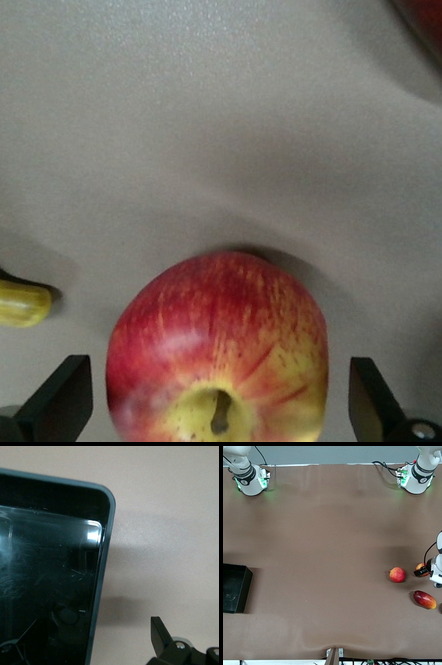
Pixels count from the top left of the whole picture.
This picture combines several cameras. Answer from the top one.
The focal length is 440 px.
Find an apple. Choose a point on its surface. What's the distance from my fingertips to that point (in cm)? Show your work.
Where the fingertips would meet: pixel (220, 380), depth ≈ 16.4 cm
Apple: pixel (217, 381), depth ≈ 12.1 cm
Forward = object depth − fingertip depth = 12.1 − 16.4 = -4.3 cm
Right of the fingertips ≈ 0.2 cm
Down from the fingertips ≈ -1.6 cm
Straight-line distance = √(forward² + right² + down²) = √((-4.3)² + 0.2² + (-1.6)²) = 4.6 cm
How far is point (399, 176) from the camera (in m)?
0.163
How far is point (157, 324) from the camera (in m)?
0.127
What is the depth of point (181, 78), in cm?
15.9
